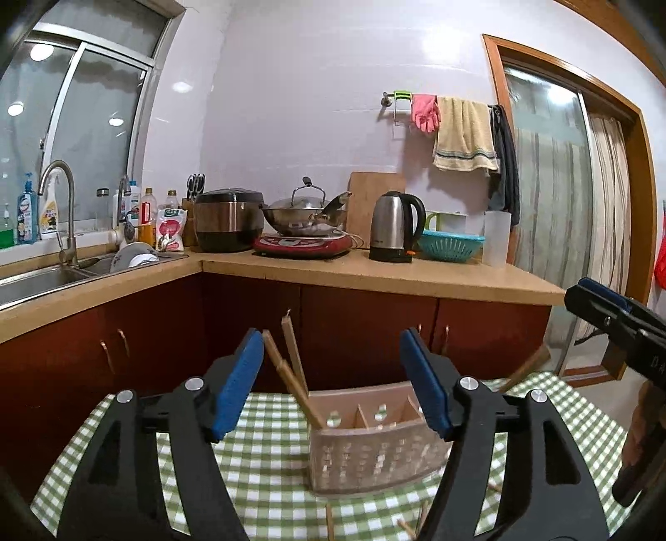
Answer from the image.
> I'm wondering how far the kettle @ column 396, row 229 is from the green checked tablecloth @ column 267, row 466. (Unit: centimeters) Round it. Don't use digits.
seventy-three centimetres
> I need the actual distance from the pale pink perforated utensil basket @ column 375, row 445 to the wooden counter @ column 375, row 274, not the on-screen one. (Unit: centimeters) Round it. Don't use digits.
forty-seven centimetres
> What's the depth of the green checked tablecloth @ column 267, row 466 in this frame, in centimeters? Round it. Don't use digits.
twenty-seven centimetres
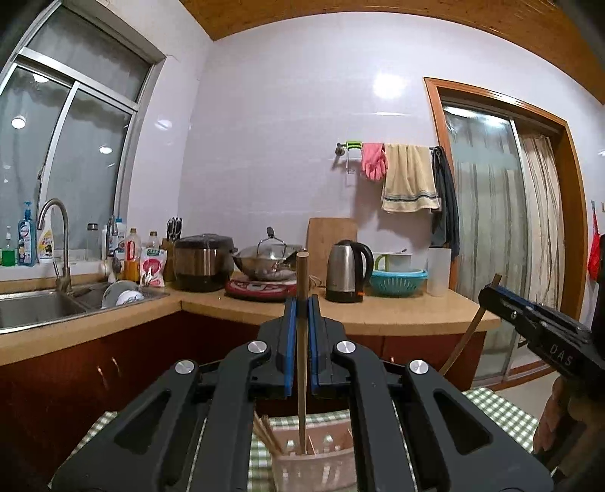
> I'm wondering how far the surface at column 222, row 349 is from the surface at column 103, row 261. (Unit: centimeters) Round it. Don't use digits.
seventy-six centimetres
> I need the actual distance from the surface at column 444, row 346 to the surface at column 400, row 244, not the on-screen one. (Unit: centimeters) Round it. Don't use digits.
sixty-six centimetres
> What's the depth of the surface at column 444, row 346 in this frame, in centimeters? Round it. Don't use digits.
fifty-eight centimetres
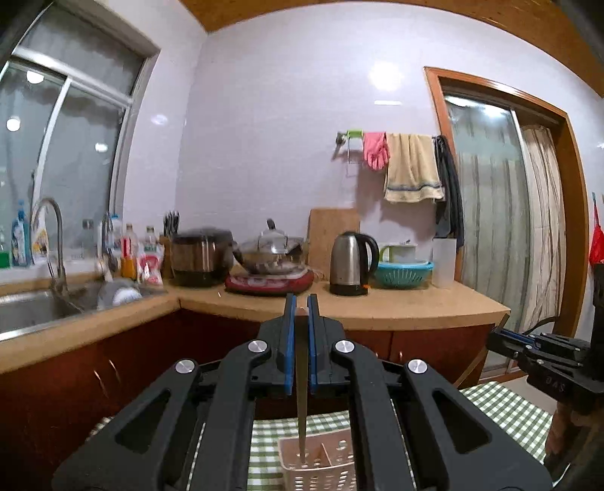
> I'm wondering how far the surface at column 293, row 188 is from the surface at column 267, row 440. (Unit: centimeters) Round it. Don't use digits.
one hundred thirteen centimetres
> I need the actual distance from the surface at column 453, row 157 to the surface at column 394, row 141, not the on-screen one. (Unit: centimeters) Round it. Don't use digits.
thirty-six centimetres
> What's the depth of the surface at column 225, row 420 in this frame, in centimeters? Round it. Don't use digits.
five centimetres
